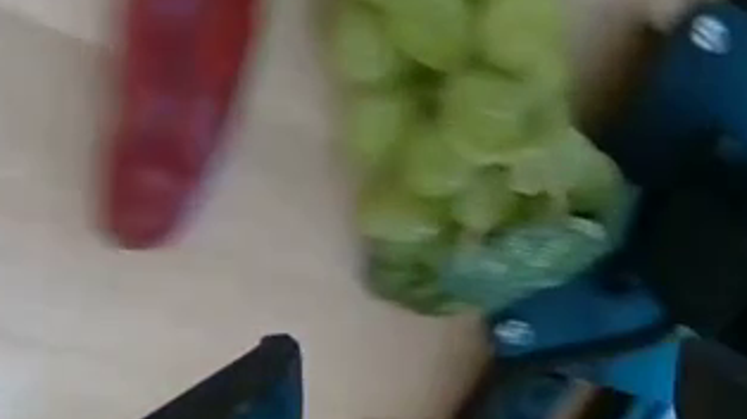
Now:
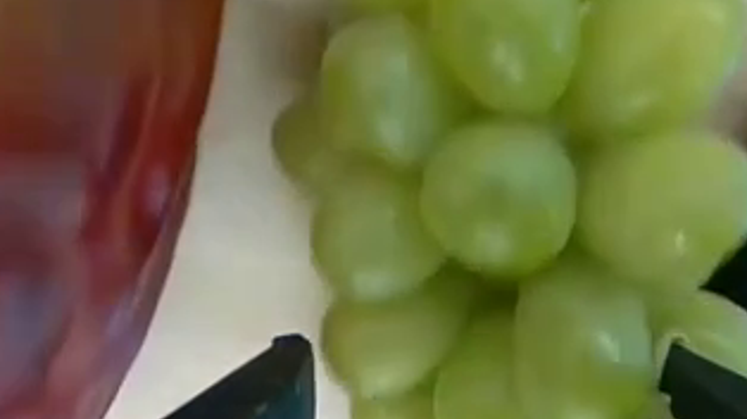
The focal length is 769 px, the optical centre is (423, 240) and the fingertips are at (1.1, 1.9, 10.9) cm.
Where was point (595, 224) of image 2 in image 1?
[482, 43]
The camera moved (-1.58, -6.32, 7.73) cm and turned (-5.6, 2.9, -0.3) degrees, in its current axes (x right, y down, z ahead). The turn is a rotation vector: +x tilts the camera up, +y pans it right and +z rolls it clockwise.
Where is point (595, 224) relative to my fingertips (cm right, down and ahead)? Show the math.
Same point in image 1: (482, 43)
Lens distortion: small
Without the rotation = (482, 43) rotated by (5.6, -2.9, 0.3) degrees = (445, -39)
Parallax in y = -39 - 224 = -263 px
Pixels from centre = -39 - 240 = -279 px
Depth = (focal length · move down - pixels from centre · move ahead) / parallax = (769 · (-6.32) - (-279) · 7.73) / (-263) = (-4860.08 - (-2156.67)) / (-263) = -2703.41 / (-263) = 10.3 cm
Right of the camera = (x - centre x) · depth / focal length = (595 - 423) · 10.3 / 769 = 2.3 cm
Down from the camera = (y - centre y) · depth / focal length = (224 - 240) · 10.3 / 769 = -0.2 cm
Offset = (right, down, depth) - fingertips = (2.3, -0.2, 10.3) - (1.1, 1.9, 10.9) = (1.2, -2.1, -0.6) cm
Is that point where the fingertips would close? no
